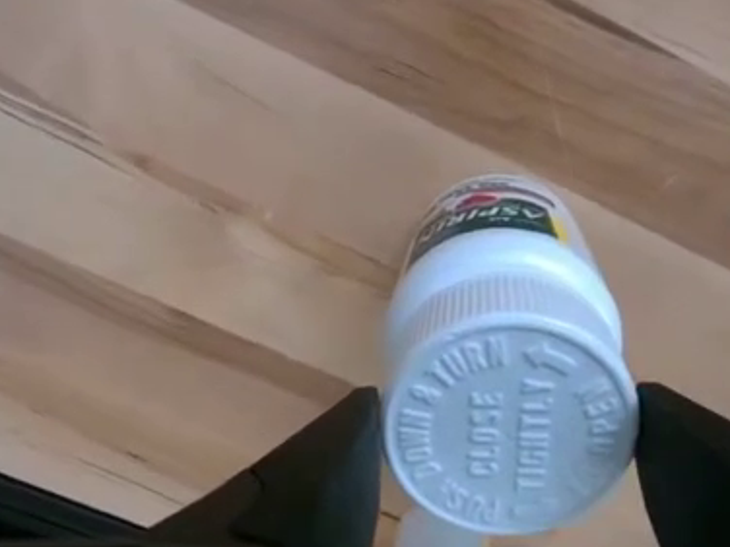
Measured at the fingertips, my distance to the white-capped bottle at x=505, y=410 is 0.010 m.
